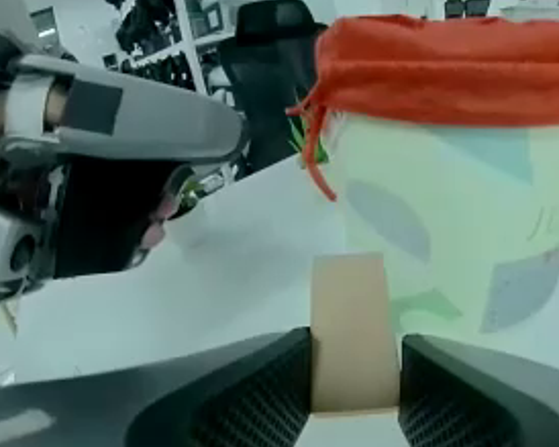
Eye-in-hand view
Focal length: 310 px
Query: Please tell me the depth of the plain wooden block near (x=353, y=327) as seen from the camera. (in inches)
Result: 4.5 in.
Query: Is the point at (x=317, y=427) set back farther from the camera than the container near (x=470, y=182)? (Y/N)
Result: Y.
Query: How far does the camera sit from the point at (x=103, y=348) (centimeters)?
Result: 27.5 cm.
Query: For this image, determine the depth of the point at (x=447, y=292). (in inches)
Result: 6.0 in.
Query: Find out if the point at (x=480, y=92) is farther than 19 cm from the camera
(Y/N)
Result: N.
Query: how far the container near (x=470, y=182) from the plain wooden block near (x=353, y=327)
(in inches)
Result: 3.0 in.
